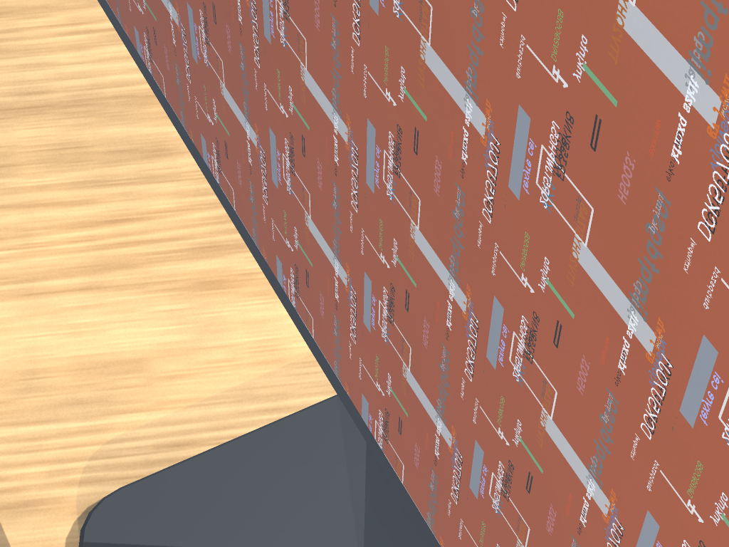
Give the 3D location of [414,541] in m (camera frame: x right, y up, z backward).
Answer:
(0.016, -0.085, -0.492)

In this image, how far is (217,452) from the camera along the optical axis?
0.62 meters

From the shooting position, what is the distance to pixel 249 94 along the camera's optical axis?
0.44 metres

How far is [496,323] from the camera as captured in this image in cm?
32.9

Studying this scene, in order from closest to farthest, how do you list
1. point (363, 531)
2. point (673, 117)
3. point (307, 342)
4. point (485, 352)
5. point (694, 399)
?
1. point (673, 117)
2. point (694, 399)
3. point (485, 352)
4. point (307, 342)
5. point (363, 531)

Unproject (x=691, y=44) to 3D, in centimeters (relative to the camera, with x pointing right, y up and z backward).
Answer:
(4.7, 3.3, -22.0)

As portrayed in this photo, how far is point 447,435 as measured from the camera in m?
0.39

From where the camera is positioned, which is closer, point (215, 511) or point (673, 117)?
point (673, 117)

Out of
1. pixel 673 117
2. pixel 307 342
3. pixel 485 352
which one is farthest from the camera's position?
pixel 307 342

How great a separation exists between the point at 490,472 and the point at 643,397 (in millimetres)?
97

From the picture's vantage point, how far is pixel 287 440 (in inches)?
24.45

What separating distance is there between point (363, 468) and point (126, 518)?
9.5cm

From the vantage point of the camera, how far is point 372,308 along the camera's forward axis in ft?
1.33

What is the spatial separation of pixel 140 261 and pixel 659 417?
44.3 centimetres

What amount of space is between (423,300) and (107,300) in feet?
1.09

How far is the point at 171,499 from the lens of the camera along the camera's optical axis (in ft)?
1.98

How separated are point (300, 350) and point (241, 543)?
0.10 meters

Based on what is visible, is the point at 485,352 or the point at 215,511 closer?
the point at 485,352

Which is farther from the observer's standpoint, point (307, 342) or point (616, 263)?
point (307, 342)

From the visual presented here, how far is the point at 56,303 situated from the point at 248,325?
8.5 centimetres

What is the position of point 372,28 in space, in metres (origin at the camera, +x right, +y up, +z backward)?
(0.002, 0.053, -0.331)

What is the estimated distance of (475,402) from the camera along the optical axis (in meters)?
0.36

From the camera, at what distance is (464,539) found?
1.336 feet
